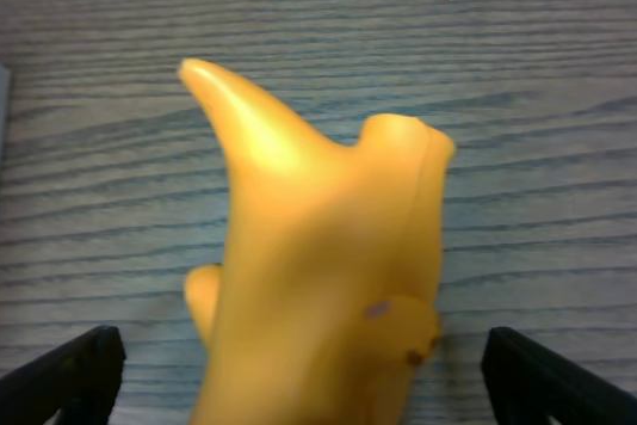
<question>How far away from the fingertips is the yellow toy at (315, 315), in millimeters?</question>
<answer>14mm.</answer>
